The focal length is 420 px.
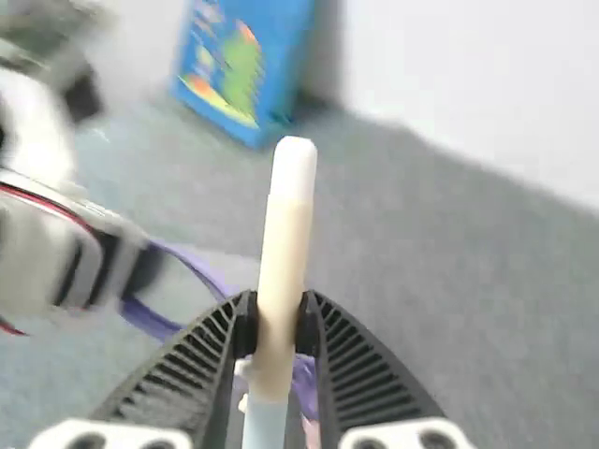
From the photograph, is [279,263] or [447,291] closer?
[279,263]

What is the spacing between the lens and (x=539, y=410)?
12.50 inches

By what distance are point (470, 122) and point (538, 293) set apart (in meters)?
0.22

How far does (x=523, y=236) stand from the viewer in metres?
0.43

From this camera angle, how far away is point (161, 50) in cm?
89.7

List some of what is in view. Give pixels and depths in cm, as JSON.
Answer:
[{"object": "cream pen", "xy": [284, 229], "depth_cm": 12.3}]

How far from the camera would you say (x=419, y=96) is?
0.53m

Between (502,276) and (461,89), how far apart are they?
0.726 ft

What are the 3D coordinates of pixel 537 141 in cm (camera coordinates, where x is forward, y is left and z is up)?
(46.0, -24.8, 9.0)

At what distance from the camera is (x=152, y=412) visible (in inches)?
3.07

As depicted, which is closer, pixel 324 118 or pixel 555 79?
pixel 555 79

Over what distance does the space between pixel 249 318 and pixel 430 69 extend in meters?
0.47

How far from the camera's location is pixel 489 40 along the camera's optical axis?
0.44 meters

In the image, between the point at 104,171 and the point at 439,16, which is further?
the point at 104,171

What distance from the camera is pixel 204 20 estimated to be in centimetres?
60.8

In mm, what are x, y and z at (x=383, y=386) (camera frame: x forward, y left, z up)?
(88, -16, -34)

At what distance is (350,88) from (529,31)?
0.786ft

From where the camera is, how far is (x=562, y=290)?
38.8cm
